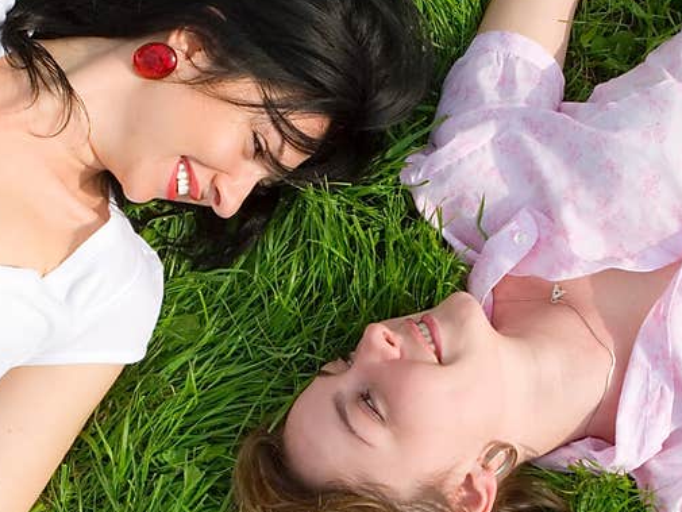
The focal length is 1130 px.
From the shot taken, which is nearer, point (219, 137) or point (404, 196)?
point (219, 137)

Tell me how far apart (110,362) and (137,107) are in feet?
2.14

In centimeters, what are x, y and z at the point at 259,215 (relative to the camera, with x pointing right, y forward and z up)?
(-22, 307, 11)

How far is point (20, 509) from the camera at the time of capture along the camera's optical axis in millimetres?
2728

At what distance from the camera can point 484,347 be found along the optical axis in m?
2.61

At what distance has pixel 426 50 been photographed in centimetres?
292

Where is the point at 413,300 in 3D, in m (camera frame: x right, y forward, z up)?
(0.20, 3.11, -0.12)

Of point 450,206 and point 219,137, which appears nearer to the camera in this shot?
point 219,137

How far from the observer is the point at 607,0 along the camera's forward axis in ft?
10.9

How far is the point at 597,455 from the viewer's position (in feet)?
9.38

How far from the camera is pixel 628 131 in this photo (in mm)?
2833

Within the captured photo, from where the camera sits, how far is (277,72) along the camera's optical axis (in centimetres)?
258

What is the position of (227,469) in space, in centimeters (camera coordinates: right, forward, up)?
(-31, 302, -58)

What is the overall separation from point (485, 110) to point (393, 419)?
901mm

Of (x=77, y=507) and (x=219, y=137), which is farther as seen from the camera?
(x=77, y=507)

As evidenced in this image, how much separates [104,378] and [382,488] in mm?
754

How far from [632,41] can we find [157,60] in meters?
1.47

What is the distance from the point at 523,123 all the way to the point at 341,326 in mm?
731

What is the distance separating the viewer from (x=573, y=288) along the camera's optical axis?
2912 mm

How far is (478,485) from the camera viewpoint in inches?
104

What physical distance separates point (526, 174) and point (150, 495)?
1304 mm
